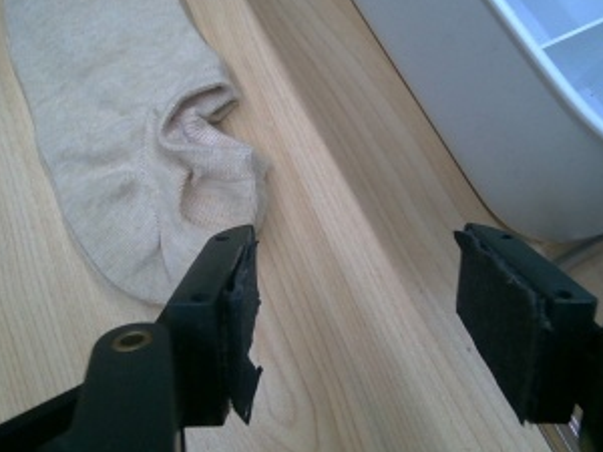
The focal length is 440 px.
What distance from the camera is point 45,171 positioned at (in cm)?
19.1

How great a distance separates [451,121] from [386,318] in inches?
3.11

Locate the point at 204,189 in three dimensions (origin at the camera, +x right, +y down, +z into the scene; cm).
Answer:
(-4.0, -1.5, 18.2)

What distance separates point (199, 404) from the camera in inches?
2.87

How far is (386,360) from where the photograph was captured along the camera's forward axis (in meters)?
0.161

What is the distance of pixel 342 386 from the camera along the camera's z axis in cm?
16.0

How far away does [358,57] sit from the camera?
0.199 m

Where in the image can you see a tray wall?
(499, 115)

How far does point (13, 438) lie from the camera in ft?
0.204

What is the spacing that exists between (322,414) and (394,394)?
0.090ft

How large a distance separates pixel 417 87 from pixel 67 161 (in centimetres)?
15.2

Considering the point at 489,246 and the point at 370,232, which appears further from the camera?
the point at 370,232

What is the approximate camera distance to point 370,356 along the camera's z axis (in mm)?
162

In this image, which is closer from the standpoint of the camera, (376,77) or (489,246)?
(489,246)

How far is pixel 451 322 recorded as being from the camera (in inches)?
6.45

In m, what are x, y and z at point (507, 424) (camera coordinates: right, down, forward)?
(0.074, 0.071, 0.153)

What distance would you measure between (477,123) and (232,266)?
0.103 meters

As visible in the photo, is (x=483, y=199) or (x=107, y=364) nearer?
(x=107, y=364)
